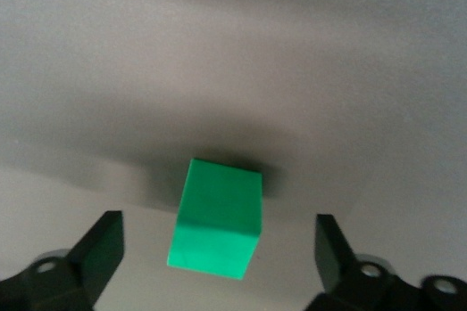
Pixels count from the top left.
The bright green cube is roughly 1.3 inches across.
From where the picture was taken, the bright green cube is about 5.3 inches away.
